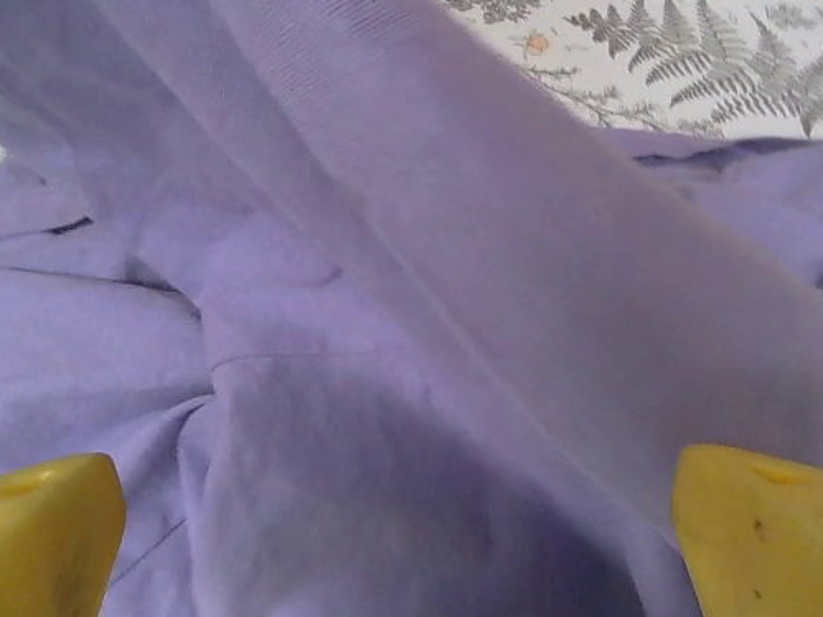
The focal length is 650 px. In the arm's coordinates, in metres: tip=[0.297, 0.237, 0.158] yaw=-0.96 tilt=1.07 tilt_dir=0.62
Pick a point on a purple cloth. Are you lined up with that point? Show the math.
Purple cloth: at (395, 343)
Going straight down, the gripper lands at: (404, 600)
Error right in the image ≈ -0.001 m
Error up in the image ≈ 0.057 m
Image right, in the arm's axes = (cos(yaw), sin(yaw)) = (cos(-0.96), sin(-0.96)) = (0.574, -0.819)
Image up, in the arm's axes = (-sin(yaw), cos(yaw)) = (0.819, 0.574)
Move = error right × image right + error up × image up = -0.001 × (0.574, -0.819) + 0.057 × (0.819, 0.574) = (0.046, 0.034) m
Goal = tip + move = (0.297, 0.237) + (0.046, 0.034) = (0.343, 0.271) m
Length of the move = √(0.046² + 0.034²) = 0.057 m
Lined up (within 0.02 m)? 0.057 ≥ 0.02, so no
